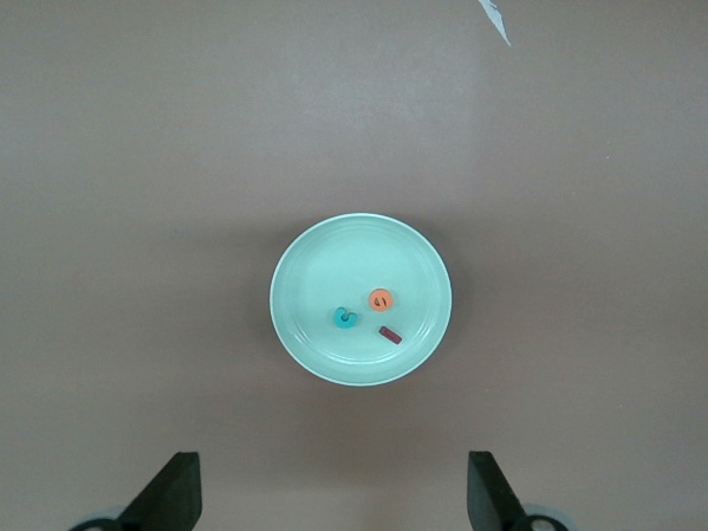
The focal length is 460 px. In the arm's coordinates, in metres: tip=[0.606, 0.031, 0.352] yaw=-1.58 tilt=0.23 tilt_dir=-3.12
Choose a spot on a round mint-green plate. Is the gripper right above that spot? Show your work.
Round mint-green plate: at (345, 257)
Spot straight below the gripper: (351, 245)
Error right in the picture ≈ -0.007 m
Error up in the picture ≈ -0.012 m
Picture right, in the arm's axes = (cos(yaw), sin(yaw)) = (cos(-1.58), sin(-1.58)) = (-0.009, -1.000)
Picture up, in the arm's axes = (-sin(yaw), cos(yaw)) = (1.000, -0.009)
Move = error right * picture right + error up * picture up = -0.007 * (-0.009, -1.000) + (-0.012) * (1.000, -0.009) = (-0.012, 0.007) m
Target = tip + move = (0.606, 0.031) + (-0.012, 0.007) = (0.594, 0.038) m
Distance to move = sqrt((-0.012)^2 + 0.007^2) = 0.014 m
Lined up (within 0.02 m)? 0.014 < 0.02, so yes
